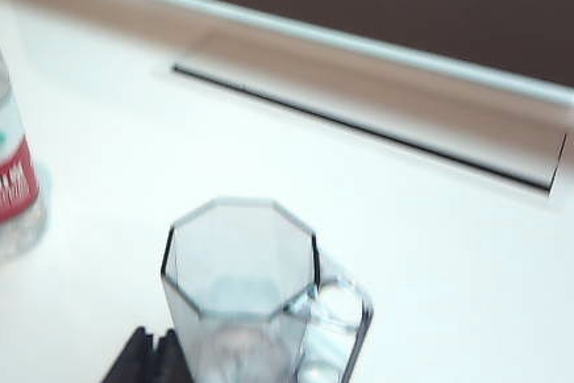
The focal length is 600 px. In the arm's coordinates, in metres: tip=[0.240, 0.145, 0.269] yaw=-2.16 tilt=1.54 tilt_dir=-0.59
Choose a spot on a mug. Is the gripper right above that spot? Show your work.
Mug: pixel (273, 321)
Going straight down, the gripper lands: below the image
Offset right in the image ≈ 0.035 m
Offset up in the image ≈ 0.119 m
Image right, in the arm's axes = (cos(yaw), sin(yaw)) = (cos(-2.16), sin(-2.16)) = (-0.556, -0.831)
Image up, in the arm's axes = (-sin(yaw), cos(yaw)) = (0.831, -0.556)
Move = offset right * image right + offset up * image up = 0.035 * (-0.556, -0.831) + 0.119 * (0.831, -0.556) = (0.079, -0.095) m
Target = tip + move = (0.240, 0.145) + (0.079, -0.095) = (0.319, 0.050) m
Length of the move = sqrt(0.079^2 + (-0.095)^2) = 0.124 m
Lined up (within 0.02 m)? 0.124 >= 0.02, so no
